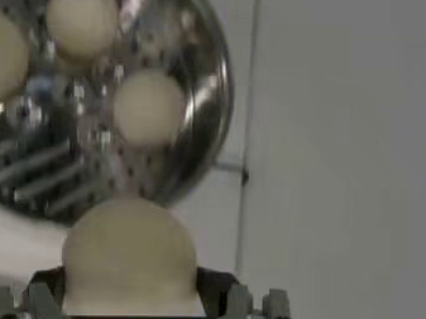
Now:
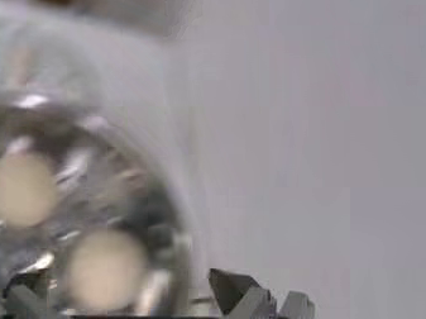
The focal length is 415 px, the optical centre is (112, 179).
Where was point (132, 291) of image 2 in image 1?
[168, 134]
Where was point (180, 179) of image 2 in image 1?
[237, 56]
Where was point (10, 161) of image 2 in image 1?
out of view
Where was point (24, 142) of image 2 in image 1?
out of view
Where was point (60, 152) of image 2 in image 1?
out of view
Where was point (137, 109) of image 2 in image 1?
out of view
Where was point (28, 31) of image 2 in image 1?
out of view
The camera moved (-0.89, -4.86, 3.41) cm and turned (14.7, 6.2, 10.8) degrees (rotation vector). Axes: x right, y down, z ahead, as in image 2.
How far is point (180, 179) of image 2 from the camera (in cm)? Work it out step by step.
In image 1: (237, 56)
Lens distortion: small
Corrected for the turn = (237, 56) rotated by (-14.7, -6.2, -10.8) degrees = (171, 151)
Shift in y = 151 - 179 = -28 px
Pixels from centre = 151 - 179 = -28 px
Depth = (focal length · move down - pixels from centre · move ahead) / shift = (415 · (-4.86) - (-28) · 3.41) / (-28) = (-2016.9 - (-95.48)) / (-28) = -1921.42 / (-28) = 68.6 cm
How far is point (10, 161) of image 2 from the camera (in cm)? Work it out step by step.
In image 1: out of view, so can't triangulate
Depth ≈ 38.9 cm
